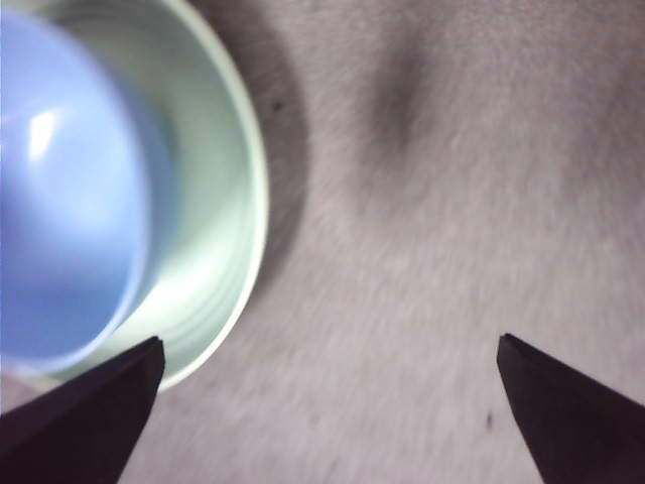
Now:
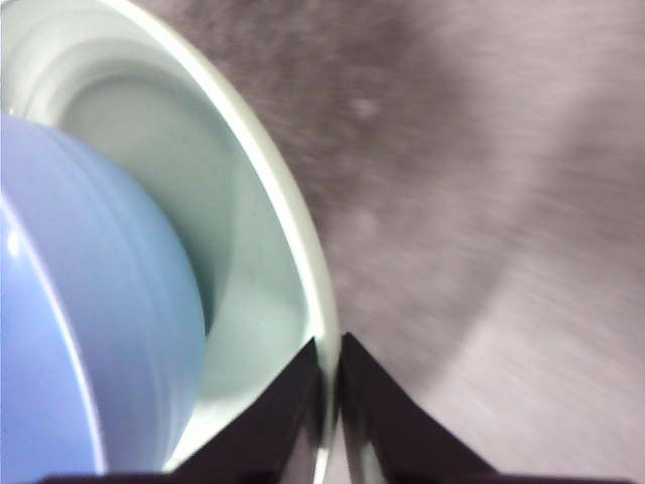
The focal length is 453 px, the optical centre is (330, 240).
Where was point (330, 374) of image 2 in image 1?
moved
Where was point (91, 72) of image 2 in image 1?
out of view
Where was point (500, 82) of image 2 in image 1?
out of view
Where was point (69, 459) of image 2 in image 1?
out of view
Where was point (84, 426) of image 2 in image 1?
out of view
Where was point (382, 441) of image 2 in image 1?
on the gripper
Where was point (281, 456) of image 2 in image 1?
on the gripper
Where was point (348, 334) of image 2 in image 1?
on the gripper
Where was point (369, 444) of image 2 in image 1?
on the gripper
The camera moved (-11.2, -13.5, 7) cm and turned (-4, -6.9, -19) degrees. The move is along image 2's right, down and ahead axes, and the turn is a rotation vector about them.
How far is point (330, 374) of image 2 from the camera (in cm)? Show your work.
In image 1: it moved, so can't triangulate
Estimated depth: about 10.6 cm
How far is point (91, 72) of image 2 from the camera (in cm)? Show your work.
In image 1: out of view, so can't triangulate
Estimated depth: about 14.2 cm
